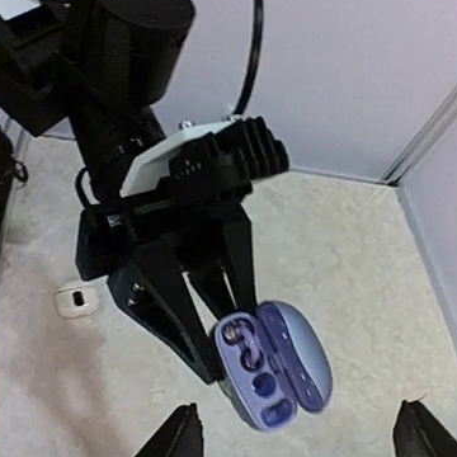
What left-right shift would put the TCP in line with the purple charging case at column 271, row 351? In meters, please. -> Left by 0.012 m.
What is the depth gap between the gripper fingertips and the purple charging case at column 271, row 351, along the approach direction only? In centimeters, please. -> 9.5 cm.
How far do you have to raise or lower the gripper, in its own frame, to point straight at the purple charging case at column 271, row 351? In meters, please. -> Down by 0.067 m.
